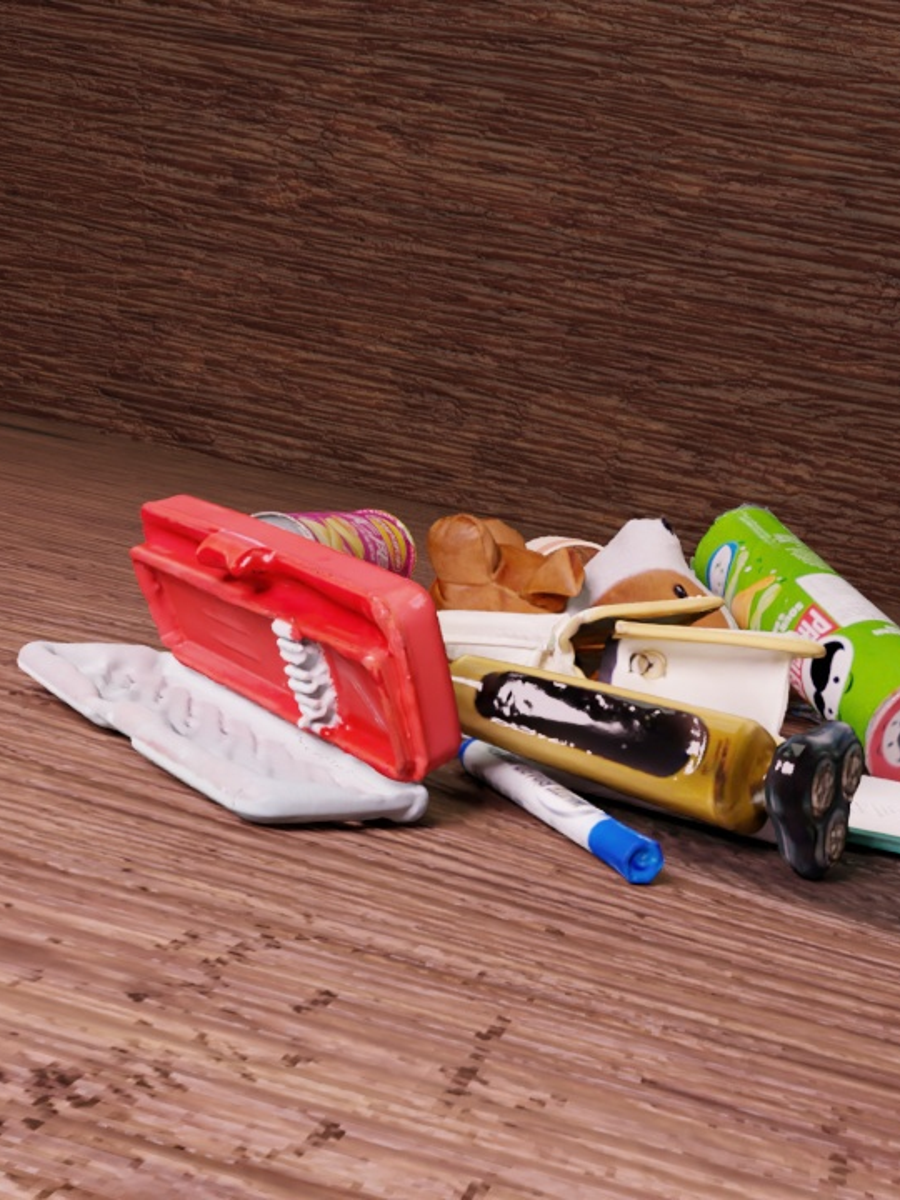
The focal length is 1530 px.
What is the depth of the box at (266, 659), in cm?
58.0
